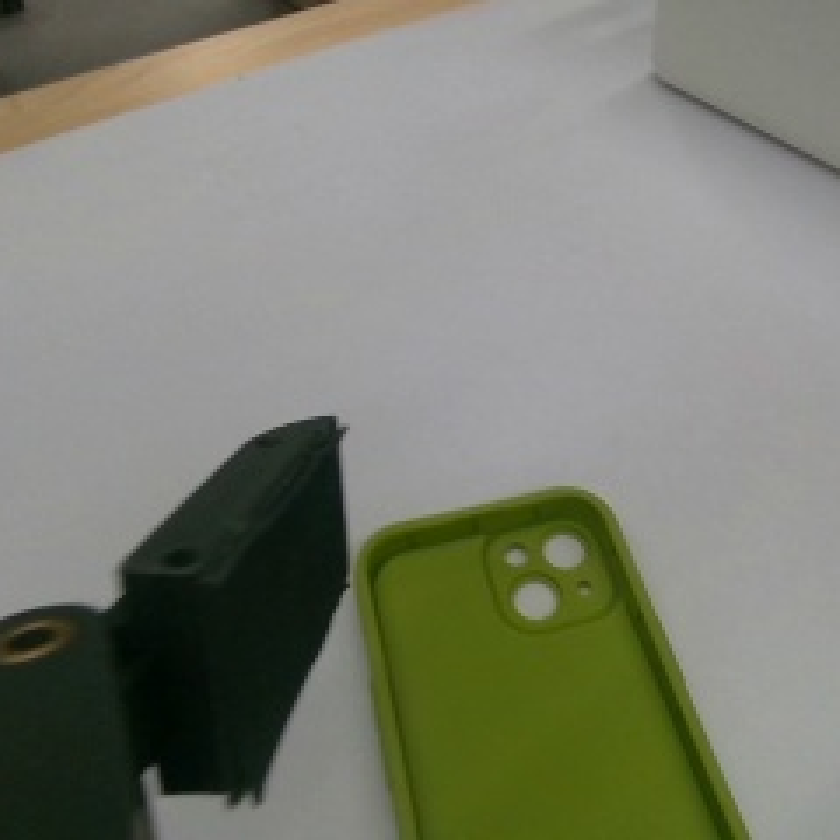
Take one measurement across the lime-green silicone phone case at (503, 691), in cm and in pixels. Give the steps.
True size ≈ 7.6 cm
Edge pixels: (380, 716), (672, 658)
Apparent size = √((672 − 380)² + (716 − 658)²) = 298 px
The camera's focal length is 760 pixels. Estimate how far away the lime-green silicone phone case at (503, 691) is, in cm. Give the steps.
Depth = focal length × true size ÷ apparent size = 760 × 7.6 ÷ 298 = 19.4 cm
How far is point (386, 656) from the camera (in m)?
0.20
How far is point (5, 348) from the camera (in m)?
0.27
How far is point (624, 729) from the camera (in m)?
0.19
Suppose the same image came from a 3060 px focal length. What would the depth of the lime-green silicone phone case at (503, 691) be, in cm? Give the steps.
Depth = focal length × true size ÷ apparent size = 3060 × 7.6 ÷ 298 = 78.0 cm
